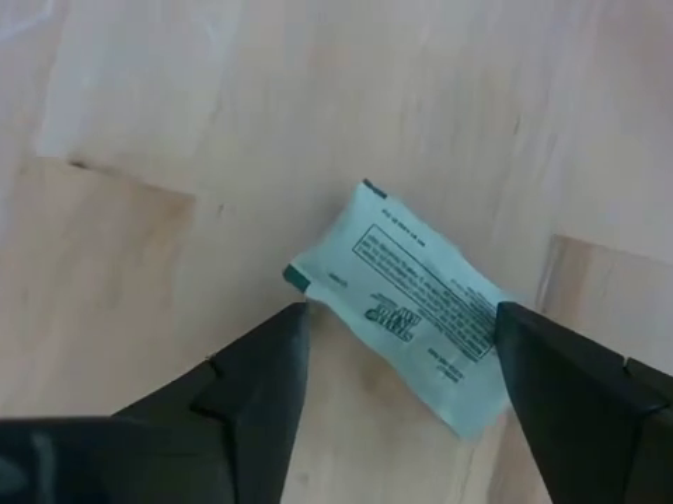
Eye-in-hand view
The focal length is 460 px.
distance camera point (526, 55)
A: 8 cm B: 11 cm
B

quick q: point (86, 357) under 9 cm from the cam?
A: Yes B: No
B

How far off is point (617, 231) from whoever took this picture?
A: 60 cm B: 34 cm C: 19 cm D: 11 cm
D

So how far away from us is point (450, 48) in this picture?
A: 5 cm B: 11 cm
B

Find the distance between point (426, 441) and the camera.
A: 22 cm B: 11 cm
B

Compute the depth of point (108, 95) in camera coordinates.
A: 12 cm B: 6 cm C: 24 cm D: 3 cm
A

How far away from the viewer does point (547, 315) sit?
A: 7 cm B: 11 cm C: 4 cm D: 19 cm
B

